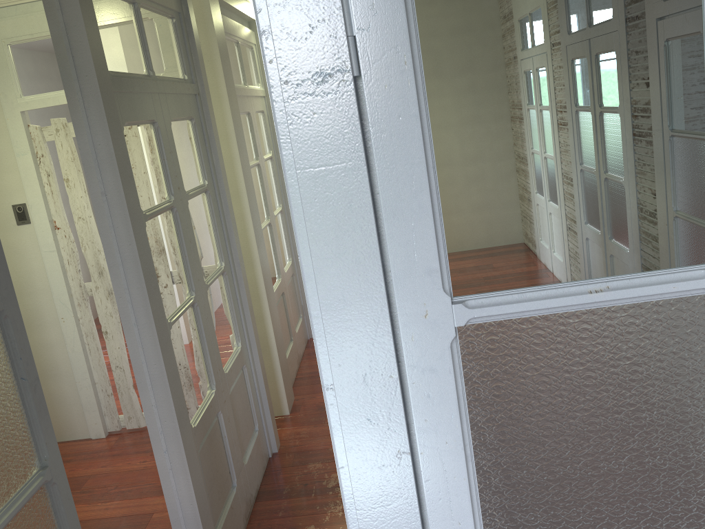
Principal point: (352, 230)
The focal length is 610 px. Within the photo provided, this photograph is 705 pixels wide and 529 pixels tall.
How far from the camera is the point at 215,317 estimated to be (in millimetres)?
6304

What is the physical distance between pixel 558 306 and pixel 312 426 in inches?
127

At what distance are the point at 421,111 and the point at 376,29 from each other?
0.12 metres

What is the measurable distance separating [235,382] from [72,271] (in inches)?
59.4

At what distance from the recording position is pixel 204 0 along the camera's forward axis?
11.5ft

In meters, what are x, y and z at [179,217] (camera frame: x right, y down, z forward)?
(-0.76, -0.06, 2.66)

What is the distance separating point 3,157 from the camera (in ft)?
12.3

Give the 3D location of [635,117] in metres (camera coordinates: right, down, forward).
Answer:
(0.37, -0.15, 0.80)

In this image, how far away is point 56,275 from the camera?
12.7 ft

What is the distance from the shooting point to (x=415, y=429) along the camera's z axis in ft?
2.92

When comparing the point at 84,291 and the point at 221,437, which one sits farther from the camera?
the point at 84,291

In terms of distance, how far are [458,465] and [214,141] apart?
2.62 m

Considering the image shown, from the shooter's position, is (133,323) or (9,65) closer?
(133,323)

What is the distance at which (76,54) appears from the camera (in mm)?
1979

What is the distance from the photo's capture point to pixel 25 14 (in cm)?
356

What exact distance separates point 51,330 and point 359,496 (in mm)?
3665

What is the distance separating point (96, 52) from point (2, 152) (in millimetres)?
2174

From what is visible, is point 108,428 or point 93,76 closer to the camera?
point 93,76

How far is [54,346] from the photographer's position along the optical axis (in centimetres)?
400

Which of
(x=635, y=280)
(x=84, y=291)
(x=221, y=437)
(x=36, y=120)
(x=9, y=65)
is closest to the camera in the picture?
(x=635, y=280)

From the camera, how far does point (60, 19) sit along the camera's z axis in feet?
6.42

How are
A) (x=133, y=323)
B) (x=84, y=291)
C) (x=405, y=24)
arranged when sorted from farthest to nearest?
(x=84, y=291) > (x=133, y=323) > (x=405, y=24)

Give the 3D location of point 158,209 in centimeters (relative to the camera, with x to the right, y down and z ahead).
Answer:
(-78, -9, 245)
